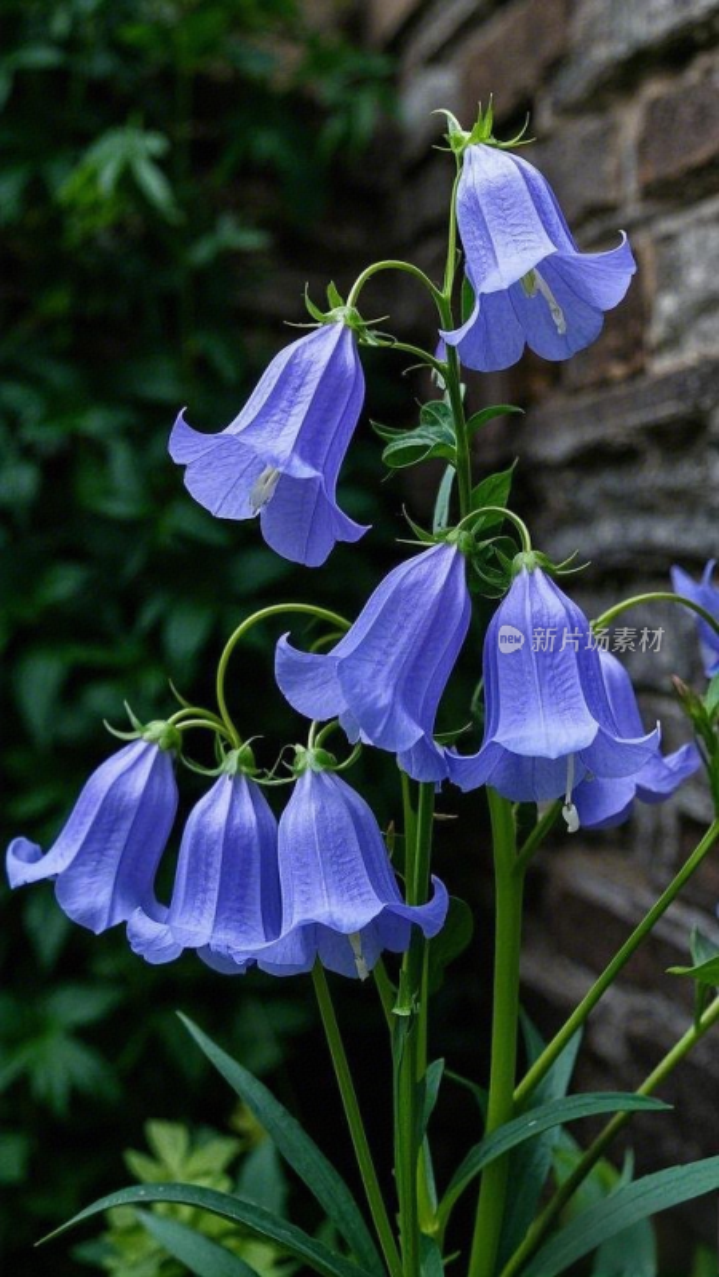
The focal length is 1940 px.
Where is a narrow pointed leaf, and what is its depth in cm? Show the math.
Pixel: (537, 1127)
Edges: (440, 1207), (647, 1095)
Apparent span = sqrt((647 - 440)^2 + (1207 - 1095)^2) = 235 px
True span: about 5.7 cm
Depth = focal length * true span / apparent span = 1940 * 5.7 / 235 = 47.1 cm
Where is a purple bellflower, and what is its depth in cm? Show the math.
Pixel: (547, 703)
Edges: (531, 569), (572, 827)
Apparent span = sqrt((572 - 531)^2 + (827 - 569)^2) = 261 px
True span: about 5.8 cm
Depth = focal length * true span / apparent span = 1940 * 5.8 / 261 = 43.1 cm
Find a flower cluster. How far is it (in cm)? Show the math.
Pixel: (230, 867)
Edges: (16, 838), (444, 909)
Apparent span = sqrt((444 - 16)^2 + (909 - 838)^2) = 434 px
True span: about 10.2 cm
Depth = focal length * true span / apparent span = 1940 * 10.2 / 434 = 45.6 cm
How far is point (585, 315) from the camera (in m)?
0.444
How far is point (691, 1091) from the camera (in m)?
0.699
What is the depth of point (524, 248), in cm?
42.4
